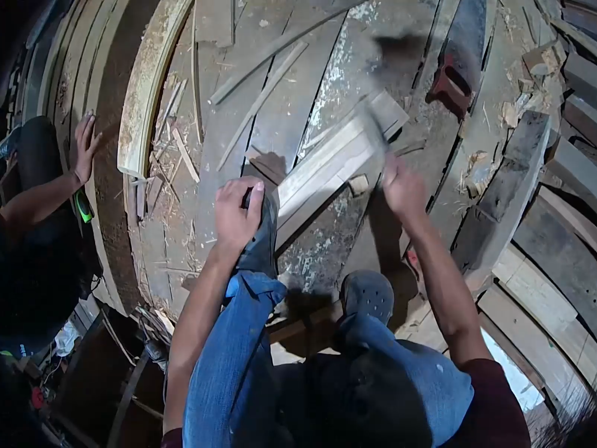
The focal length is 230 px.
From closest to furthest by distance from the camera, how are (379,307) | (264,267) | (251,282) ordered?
(251,282) < (264,267) < (379,307)

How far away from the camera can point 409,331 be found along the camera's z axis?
646 millimetres

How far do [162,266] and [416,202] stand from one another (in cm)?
72.9

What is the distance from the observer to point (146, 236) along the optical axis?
0.601m

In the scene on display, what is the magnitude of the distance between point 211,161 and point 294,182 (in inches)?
8.06

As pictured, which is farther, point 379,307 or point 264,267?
point 379,307

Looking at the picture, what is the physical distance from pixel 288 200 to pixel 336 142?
140mm

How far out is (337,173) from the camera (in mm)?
412

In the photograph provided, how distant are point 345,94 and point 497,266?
0.630 meters

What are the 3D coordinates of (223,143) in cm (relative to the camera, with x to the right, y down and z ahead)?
(-16.5, -17.0, 45.4)

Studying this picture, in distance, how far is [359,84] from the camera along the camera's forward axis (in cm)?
37.7

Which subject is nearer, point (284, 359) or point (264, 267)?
point (264, 267)

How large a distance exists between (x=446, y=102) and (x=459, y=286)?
0.364 m

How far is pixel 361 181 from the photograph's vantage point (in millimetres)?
457

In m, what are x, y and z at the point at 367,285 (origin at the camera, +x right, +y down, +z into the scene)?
(0.150, 0.136, 0.478)

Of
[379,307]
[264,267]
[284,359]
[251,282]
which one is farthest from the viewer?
[284,359]

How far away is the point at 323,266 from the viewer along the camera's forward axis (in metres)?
0.568

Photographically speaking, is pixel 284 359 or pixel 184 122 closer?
pixel 184 122

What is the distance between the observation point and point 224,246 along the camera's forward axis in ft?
1.147

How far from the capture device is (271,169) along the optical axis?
468 mm

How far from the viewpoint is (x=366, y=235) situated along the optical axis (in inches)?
20.50

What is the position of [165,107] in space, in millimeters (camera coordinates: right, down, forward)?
(-324, -270, 424)

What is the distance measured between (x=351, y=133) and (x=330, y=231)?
23.1cm
